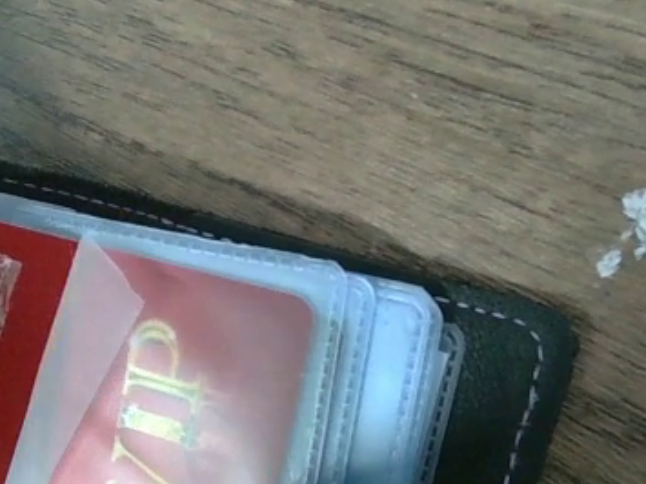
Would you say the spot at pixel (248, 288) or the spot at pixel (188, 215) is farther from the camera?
The spot at pixel (188, 215)

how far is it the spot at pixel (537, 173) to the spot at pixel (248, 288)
40mm

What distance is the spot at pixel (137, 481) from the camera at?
97mm

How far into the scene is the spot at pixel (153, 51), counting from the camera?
117mm

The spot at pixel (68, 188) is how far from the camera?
123mm

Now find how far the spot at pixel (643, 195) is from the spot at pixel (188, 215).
65mm

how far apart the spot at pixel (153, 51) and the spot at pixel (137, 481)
68mm

